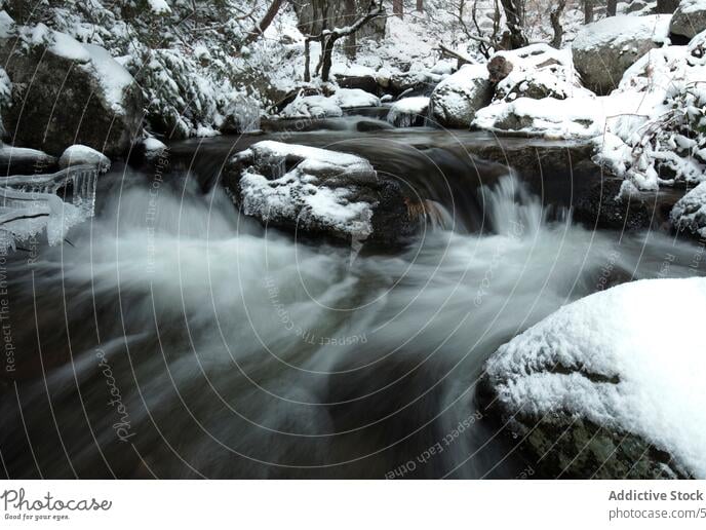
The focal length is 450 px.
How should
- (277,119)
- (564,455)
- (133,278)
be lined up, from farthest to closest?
(277,119), (133,278), (564,455)

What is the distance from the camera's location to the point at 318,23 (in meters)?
10.4

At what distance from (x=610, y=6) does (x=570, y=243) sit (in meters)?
15.7

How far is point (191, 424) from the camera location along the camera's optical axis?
2049 mm

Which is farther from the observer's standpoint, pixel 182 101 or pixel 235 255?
pixel 182 101

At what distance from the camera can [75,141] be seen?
394 cm

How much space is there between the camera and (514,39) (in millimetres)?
9499

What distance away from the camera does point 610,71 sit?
273 inches

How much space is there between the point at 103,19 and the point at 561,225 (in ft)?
14.6

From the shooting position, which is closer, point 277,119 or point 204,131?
point 204,131

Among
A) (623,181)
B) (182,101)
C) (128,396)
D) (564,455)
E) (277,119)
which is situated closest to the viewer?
(564,455)

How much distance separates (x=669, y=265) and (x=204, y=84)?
4981 mm

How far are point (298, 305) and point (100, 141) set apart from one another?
2.63 metres

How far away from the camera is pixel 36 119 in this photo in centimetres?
376

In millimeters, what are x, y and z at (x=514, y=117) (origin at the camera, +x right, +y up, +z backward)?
(2176, 1981, -5954)

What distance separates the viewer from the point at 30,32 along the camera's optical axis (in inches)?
135

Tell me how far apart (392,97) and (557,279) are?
1003 cm

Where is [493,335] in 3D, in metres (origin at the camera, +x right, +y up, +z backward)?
(0.84, -0.42, -2.65)

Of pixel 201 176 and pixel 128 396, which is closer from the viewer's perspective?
pixel 128 396

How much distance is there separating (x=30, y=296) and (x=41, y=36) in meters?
2.20

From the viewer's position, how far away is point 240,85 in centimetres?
585

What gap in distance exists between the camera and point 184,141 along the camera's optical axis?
17.4 ft

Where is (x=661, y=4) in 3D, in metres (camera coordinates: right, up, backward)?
(6.15, 5.19, -8.78)
